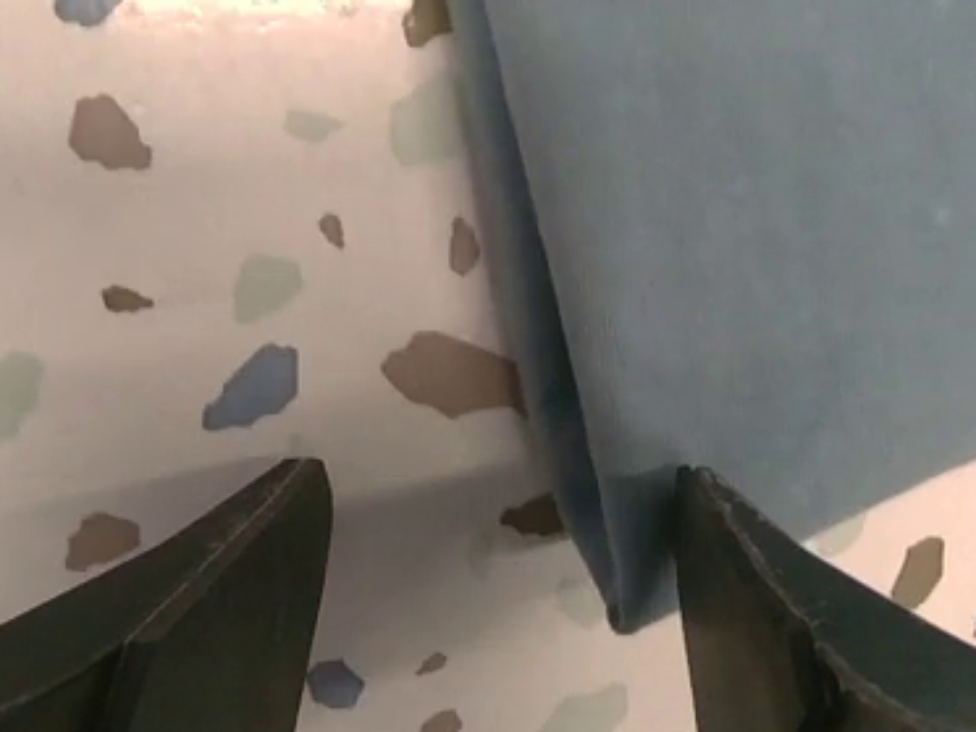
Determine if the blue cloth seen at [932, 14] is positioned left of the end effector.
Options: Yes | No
No

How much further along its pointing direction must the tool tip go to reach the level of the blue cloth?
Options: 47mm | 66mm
66mm

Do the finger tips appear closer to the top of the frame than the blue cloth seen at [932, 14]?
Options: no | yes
no

